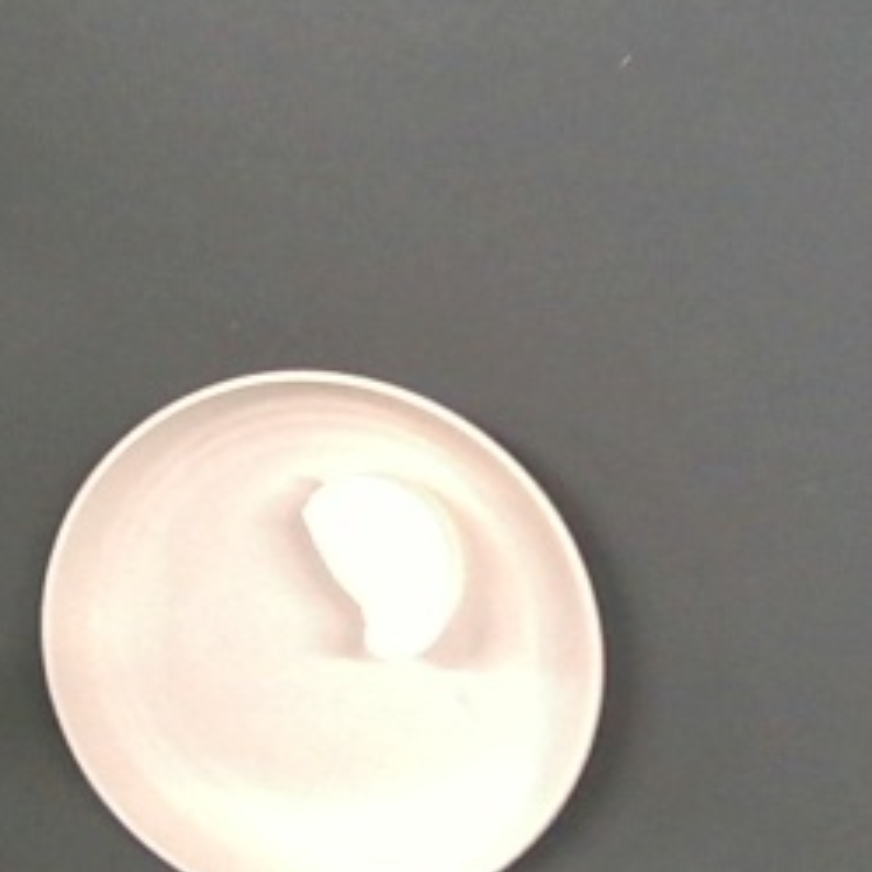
Estimate the physical length of the bun from the picture. 0.063 metres.
Confirm or deny: the bun is wider than 0.02 metres. Write 1 for yes and 0 for no. 1
How far into the scene is the plate, counting from the camera? 0.501 metres.
